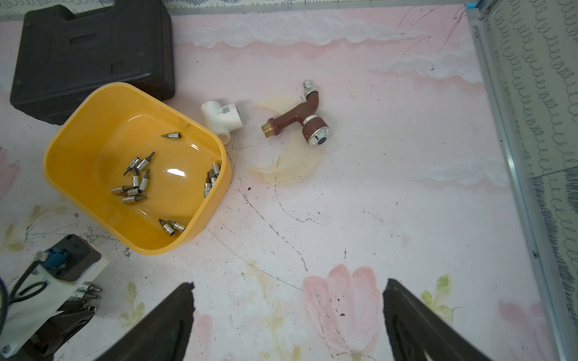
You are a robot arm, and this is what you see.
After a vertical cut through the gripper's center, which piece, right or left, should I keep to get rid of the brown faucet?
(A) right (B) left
B
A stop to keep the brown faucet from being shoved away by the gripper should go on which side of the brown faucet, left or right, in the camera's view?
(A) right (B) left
A
